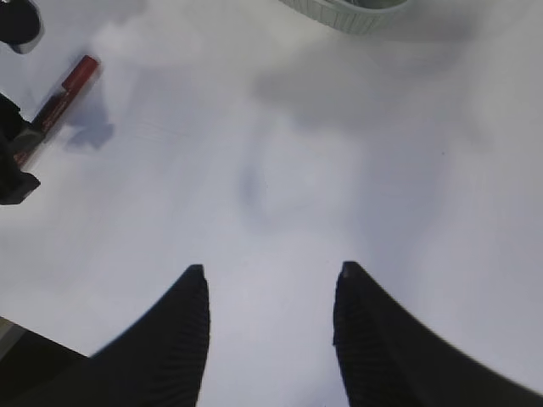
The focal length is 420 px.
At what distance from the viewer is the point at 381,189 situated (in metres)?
0.339

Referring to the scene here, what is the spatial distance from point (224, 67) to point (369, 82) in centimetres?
11.9

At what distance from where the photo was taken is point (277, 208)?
34.6 cm

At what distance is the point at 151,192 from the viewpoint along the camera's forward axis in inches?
13.94

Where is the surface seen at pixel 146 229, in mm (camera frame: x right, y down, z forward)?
(-108, 35, 356)

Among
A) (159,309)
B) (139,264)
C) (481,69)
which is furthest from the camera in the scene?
(139,264)

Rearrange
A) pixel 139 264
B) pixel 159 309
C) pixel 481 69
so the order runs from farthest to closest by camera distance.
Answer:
pixel 139 264, pixel 481 69, pixel 159 309

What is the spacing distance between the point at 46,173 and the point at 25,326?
13.7cm

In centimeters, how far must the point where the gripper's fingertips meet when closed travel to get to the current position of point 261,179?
22.8

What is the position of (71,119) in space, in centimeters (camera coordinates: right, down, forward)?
(-17.1, -5.8, 35.6)

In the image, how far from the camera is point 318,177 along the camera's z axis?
0.343 m

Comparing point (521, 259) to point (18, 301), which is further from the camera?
point (18, 301)

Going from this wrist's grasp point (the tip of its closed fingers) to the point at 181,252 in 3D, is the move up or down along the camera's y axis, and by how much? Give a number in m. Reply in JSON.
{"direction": "down", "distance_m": 0.029}

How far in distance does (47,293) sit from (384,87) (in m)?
0.336

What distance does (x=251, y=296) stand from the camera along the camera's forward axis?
35.1cm

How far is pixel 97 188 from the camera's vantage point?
1.173ft

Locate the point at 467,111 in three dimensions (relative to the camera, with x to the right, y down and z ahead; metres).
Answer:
(0.153, -0.060, 0.331)

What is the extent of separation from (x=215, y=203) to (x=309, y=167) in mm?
84

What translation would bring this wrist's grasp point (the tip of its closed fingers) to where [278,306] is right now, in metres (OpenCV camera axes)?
(0.006, 0.074, 0.229)

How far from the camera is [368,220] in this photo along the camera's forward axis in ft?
1.118

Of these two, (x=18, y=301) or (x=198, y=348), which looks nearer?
(x=198, y=348)

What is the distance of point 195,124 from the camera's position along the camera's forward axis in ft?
1.143

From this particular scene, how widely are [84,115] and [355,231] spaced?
9.77 inches

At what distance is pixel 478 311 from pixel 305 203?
162 mm

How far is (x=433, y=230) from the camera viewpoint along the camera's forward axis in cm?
33.7

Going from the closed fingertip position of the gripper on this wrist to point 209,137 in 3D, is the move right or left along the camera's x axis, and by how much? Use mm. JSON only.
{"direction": "left", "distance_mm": 52}

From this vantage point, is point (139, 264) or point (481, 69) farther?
point (139, 264)
